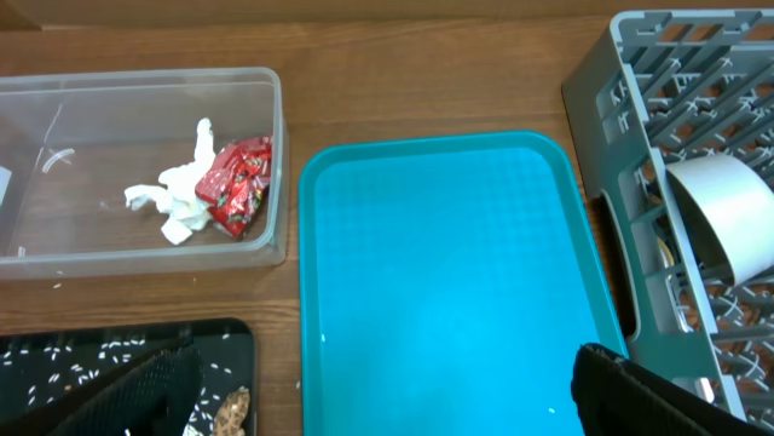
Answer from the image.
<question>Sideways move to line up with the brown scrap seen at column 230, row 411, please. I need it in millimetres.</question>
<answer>Something like 134 mm to the left.</answer>
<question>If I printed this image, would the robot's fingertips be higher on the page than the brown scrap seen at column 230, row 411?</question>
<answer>Yes.</answer>
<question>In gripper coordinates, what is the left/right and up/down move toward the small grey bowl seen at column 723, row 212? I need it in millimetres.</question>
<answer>To line the gripper up with the small grey bowl seen at column 723, row 212 in its own frame, it should move 258 mm to the right and 55 mm down.</answer>
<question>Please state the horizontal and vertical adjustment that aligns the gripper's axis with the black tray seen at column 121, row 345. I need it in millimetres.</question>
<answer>In gripper coordinates, pointing the fingers straight at the black tray seen at column 121, row 345 calls for a shift of 258 mm to the left and 204 mm down.</answer>
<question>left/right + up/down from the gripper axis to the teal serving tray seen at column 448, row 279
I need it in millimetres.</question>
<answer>Move 62 mm to the right and 161 mm down.</answer>
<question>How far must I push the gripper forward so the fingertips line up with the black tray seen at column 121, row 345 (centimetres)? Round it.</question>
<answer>Approx. 21 cm.</answer>
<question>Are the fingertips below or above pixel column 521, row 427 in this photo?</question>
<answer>In the photo, the fingertips are above pixel column 521, row 427.</answer>
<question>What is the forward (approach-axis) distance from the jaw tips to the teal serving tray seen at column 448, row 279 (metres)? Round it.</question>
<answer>The teal serving tray seen at column 448, row 279: 0.27 m.</answer>
